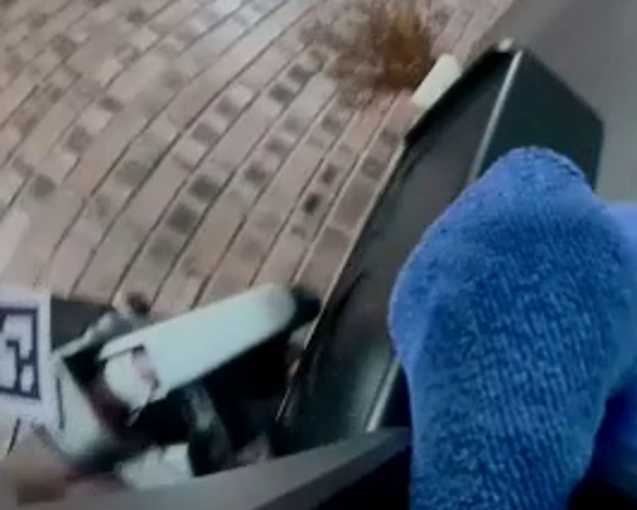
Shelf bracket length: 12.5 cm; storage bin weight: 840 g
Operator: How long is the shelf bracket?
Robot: 12.5 cm
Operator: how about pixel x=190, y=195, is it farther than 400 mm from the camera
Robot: yes
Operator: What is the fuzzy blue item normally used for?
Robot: Wiping or drying things
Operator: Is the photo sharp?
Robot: No, the photo is rather soft and blurry.
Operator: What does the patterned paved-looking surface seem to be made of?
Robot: It seems to be made of bricks or small paving blocks.
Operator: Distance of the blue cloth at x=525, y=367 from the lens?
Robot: 67 mm
